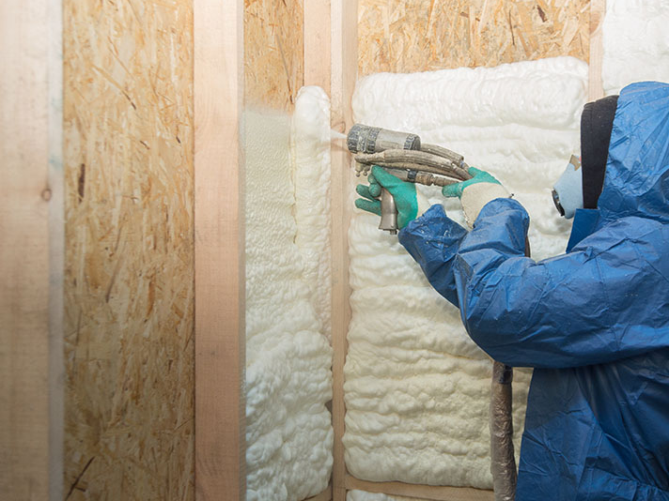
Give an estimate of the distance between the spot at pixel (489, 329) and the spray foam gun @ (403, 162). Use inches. 19.5 in.
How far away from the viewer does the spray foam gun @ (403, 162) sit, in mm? 2202 mm.
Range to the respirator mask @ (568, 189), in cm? 204.7 cm.
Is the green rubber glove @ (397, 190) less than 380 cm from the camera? Yes.
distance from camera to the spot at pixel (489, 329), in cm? 186.6 cm.
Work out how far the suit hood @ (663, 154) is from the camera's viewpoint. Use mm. 1859 mm.
